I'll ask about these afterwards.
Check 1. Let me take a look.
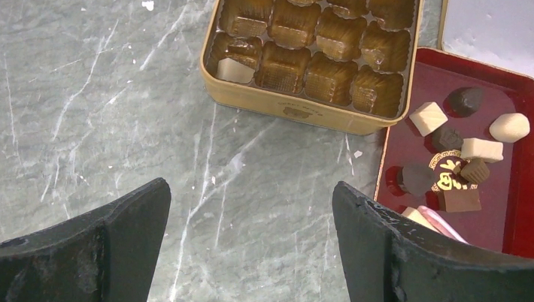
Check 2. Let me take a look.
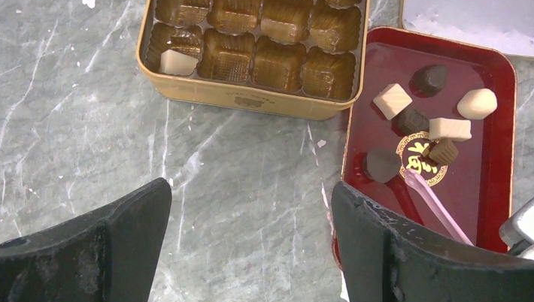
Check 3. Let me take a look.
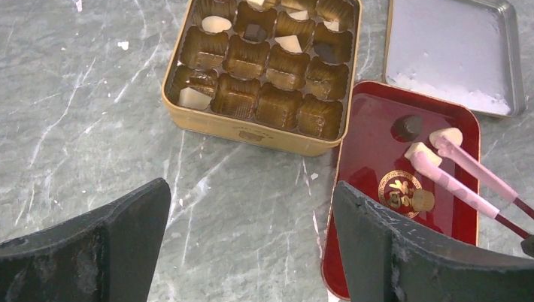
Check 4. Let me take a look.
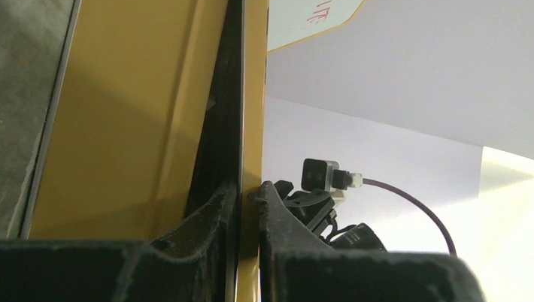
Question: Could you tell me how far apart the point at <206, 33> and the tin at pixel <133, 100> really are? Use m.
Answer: 0.041 meters or so.

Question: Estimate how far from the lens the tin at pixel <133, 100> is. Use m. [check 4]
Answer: The depth is 0.125 meters.

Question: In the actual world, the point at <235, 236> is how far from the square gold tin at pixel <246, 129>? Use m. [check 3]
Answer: 0.110 meters

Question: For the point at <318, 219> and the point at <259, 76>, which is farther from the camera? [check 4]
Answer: That would be the point at <318, 219>.

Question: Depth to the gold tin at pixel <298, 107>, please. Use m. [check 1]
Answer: Estimated at 0.285 meters.

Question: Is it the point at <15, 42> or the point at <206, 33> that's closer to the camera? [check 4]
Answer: The closer one is the point at <15, 42>.

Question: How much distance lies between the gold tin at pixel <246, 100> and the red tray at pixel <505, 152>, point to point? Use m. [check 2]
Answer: Around 0.260 meters.

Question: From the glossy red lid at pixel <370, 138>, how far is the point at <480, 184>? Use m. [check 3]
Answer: About 0.146 meters, straight-line.

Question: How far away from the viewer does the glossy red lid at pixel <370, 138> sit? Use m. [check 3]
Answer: Maybe 0.381 meters.

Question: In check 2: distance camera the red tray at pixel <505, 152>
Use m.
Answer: I'd say 0.319 meters.

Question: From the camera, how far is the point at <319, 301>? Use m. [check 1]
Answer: I'd say 0.303 meters.

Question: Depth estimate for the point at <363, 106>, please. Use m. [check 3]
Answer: Approximately 0.390 meters.

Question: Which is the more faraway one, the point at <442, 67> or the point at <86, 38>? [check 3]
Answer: Farther: the point at <442, 67>

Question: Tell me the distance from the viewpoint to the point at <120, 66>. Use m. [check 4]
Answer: Close to 0.125 meters.

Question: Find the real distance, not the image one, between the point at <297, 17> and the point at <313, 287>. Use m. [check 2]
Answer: The distance is about 0.247 meters.

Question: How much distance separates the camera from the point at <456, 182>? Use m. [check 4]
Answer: Its depth is about 0.937 meters.

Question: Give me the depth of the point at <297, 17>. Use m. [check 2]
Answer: Depth: 0.296 meters.

